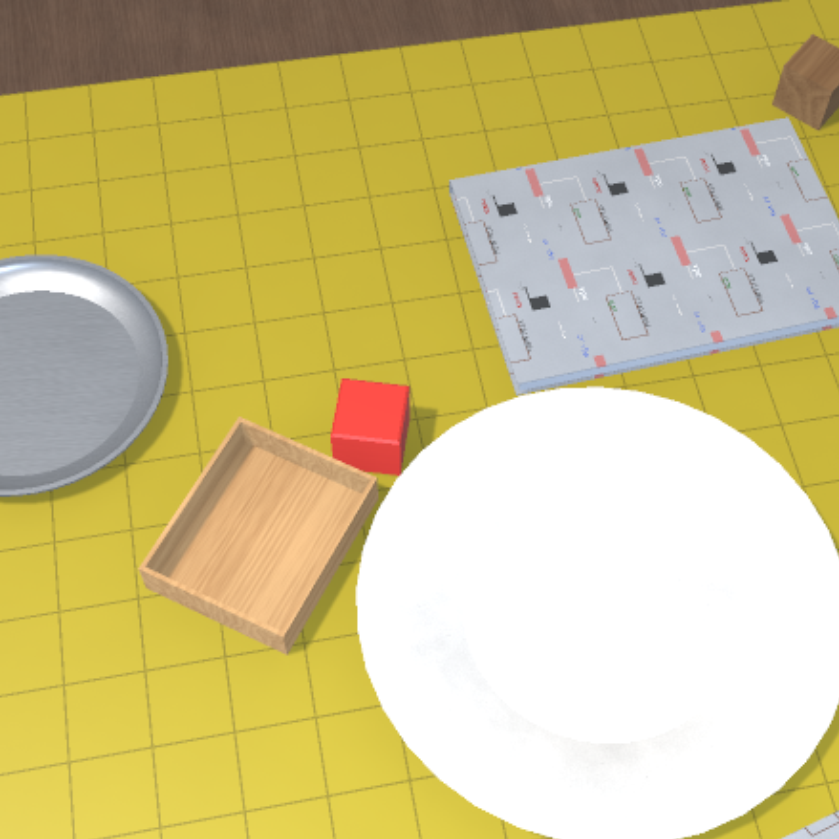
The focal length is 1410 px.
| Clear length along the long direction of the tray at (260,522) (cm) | 8.1 |
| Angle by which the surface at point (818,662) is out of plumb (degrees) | 77 |
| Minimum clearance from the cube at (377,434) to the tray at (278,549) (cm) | 0.5 |
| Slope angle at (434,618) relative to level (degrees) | 20 |
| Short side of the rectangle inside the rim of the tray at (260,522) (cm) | 6.7 |
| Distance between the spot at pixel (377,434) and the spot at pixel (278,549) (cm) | 6.8 |
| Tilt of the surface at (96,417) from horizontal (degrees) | 0 |
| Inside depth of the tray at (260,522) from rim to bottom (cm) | 1.8 |
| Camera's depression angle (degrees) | 59 |
